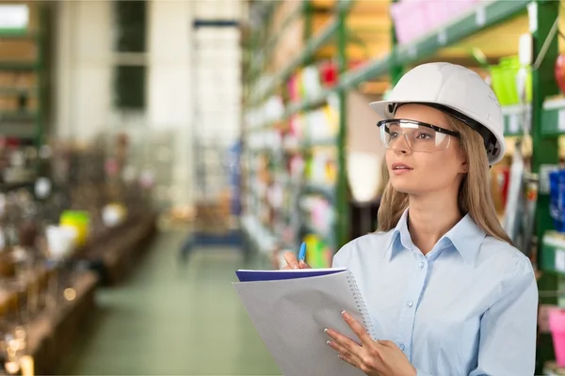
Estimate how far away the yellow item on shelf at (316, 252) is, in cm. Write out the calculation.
Edge pixels: (316, 234), (316, 268)
Real span ≈ 27.9 cm
Span in pixels = 268 − 234 = 34 px
Focal length ≈ 870 px
Distance = focal length × real span ÷ span in pixels = 870 × 27.9 ÷ 34 = 713.9 cm
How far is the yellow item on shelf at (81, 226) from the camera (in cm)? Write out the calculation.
Edge pixels: (78, 210), (78, 246)
Real span ≈ 34.1 cm
Span in pixels = 246 − 210 = 36 px
Distance = focal length × real span ÷ span in pixels = 870 × 34.1 ÷ 36 = 824.1 cm
